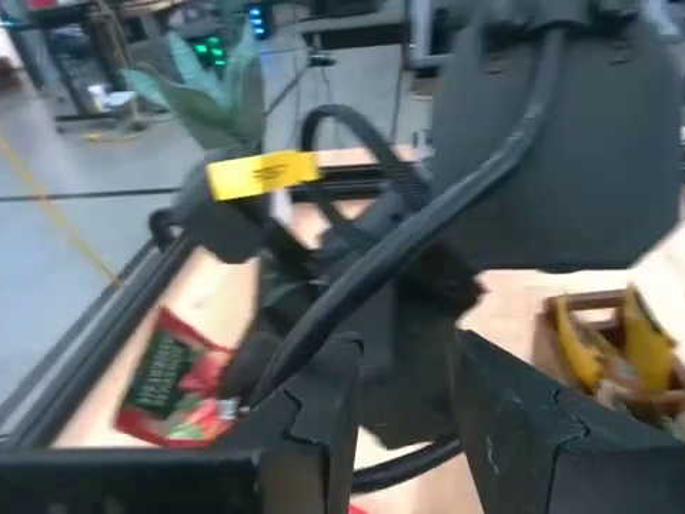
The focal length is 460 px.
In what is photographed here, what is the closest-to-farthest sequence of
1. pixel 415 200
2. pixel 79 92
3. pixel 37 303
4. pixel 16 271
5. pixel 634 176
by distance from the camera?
pixel 634 176, pixel 415 200, pixel 37 303, pixel 16 271, pixel 79 92

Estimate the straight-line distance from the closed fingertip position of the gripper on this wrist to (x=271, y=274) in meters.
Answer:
0.108

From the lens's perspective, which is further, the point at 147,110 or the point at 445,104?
the point at 147,110

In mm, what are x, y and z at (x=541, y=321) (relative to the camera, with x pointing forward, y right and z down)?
(345, 151, 49)

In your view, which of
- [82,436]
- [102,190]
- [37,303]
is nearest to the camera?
[82,436]

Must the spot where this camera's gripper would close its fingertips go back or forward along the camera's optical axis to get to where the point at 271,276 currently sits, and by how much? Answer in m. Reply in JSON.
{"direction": "forward", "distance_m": 0.098}

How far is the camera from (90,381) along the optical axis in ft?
1.402

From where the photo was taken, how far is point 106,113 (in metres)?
4.179

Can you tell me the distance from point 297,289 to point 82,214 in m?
3.074

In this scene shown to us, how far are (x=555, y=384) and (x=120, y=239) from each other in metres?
2.732

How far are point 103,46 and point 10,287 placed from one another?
2.535 metres

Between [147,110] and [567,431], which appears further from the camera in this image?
[147,110]

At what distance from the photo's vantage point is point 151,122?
4176 millimetres

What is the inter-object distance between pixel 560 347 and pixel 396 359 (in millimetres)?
220

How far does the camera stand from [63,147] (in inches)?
155.77

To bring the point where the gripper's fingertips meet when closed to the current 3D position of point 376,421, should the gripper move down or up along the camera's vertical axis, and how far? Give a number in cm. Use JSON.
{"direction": "down", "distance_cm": 3.8}

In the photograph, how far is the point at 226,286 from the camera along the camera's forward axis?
527 millimetres

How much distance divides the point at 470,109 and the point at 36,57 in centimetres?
572.9

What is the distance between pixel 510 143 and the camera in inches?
4.07

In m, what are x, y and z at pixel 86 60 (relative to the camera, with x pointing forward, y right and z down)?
(4.106, -2.248, -1.724)

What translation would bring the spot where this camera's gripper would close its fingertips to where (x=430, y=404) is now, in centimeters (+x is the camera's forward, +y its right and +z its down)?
(4.7, 1.6, 3.0)

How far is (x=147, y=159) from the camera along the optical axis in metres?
3.466

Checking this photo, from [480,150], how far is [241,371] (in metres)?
0.165

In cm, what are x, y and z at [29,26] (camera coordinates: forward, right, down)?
(379.3, -253.2, -186.5)

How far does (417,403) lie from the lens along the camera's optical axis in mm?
155

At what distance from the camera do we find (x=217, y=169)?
0.534ft

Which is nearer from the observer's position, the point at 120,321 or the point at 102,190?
the point at 120,321
